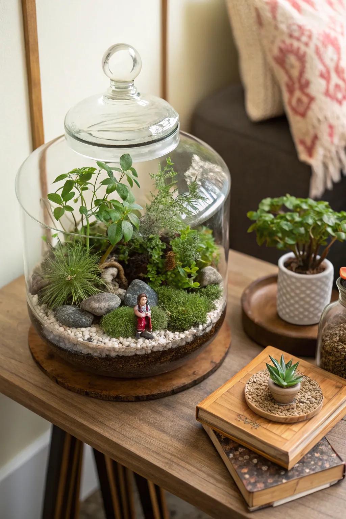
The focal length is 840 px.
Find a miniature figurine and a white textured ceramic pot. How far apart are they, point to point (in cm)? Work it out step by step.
Miniature figurine: at (143, 317), depth ≈ 94.7 cm
White textured ceramic pot: at (303, 293), depth ≈ 108.5 cm
Gap in the image plane ≈ 20.2 cm
Depth gap = 108.5 - 94.7 = 13.8 cm
Total distance = sqrt(gap in the image plane^2 + depth gap^2) = sqrt(20.2^2 + 13.8^2) = 24.5 cm
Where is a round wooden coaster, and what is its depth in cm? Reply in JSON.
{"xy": [130, 385], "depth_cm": 101.5}
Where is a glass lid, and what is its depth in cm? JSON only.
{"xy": [122, 116], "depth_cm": 99.5}
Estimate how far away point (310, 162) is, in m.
1.324
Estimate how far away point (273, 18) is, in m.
1.277
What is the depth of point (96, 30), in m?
1.185
